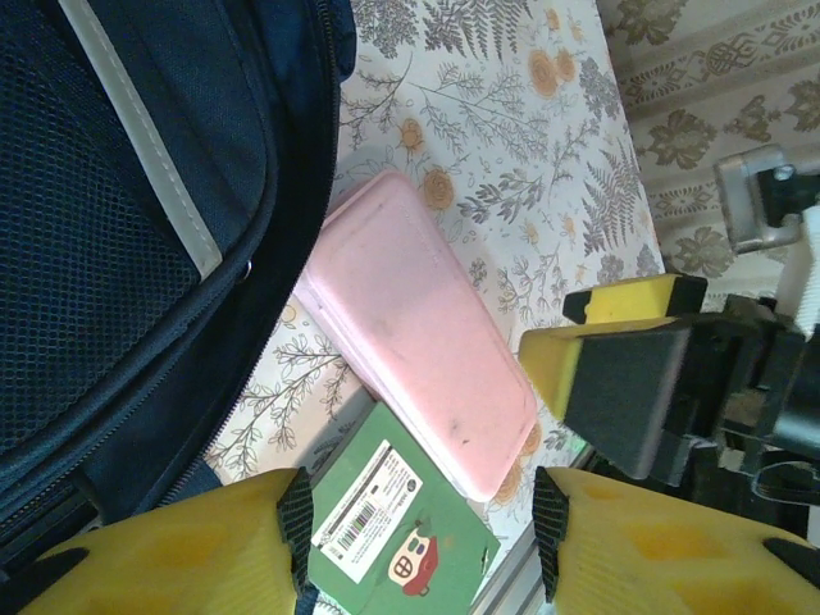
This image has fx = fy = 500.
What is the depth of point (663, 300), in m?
0.276
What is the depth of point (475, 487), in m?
0.306
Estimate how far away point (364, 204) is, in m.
0.257
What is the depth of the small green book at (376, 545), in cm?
29.0
